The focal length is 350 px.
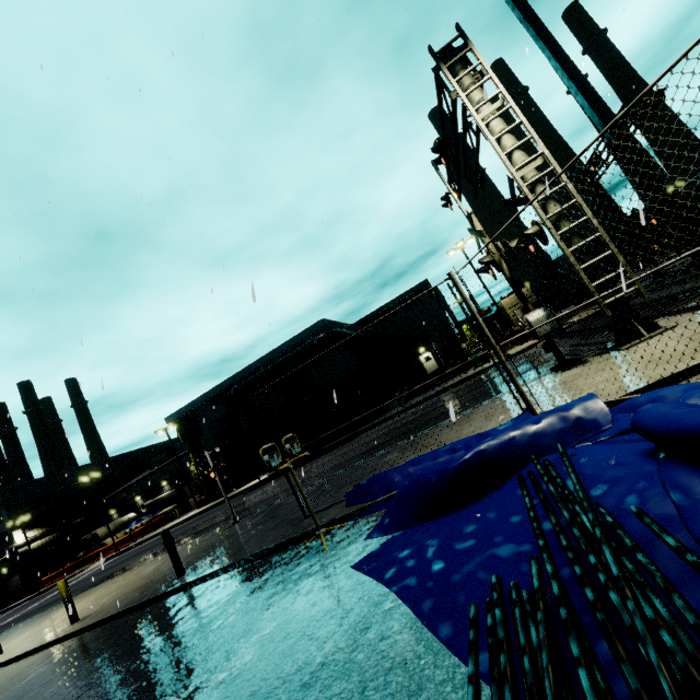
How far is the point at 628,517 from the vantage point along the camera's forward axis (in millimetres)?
2535

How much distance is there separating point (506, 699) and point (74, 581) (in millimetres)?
44081

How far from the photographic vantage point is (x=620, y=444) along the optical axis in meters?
3.76

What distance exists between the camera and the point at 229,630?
178 inches

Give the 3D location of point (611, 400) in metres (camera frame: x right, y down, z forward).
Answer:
(3.73, 0.72, 4.99)

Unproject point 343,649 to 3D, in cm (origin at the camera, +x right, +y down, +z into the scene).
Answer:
(-5, 255, 299)

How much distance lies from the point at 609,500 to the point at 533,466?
148 centimetres

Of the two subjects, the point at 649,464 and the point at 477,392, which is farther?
the point at 477,392

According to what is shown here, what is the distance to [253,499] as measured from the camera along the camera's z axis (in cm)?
2123

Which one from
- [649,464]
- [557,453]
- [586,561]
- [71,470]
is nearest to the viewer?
[586,561]

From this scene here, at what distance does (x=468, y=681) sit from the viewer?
6.59ft

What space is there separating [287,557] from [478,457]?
13.3ft

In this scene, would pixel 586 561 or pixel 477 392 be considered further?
pixel 477 392

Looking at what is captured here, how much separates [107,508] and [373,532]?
6816cm

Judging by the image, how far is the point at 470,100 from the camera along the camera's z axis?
913 centimetres

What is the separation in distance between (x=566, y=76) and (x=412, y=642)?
324 inches

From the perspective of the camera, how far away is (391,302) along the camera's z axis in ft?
201

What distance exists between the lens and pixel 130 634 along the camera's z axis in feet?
21.4

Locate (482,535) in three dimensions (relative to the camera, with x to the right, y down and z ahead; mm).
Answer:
(1323, 1846, 3484)

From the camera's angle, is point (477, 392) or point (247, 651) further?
point (477, 392)

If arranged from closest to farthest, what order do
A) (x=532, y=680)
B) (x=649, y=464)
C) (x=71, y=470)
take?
1. (x=532, y=680)
2. (x=649, y=464)
3. (x=71, y=470)

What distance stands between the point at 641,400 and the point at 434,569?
3.32 metres

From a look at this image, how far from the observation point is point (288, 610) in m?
4.21
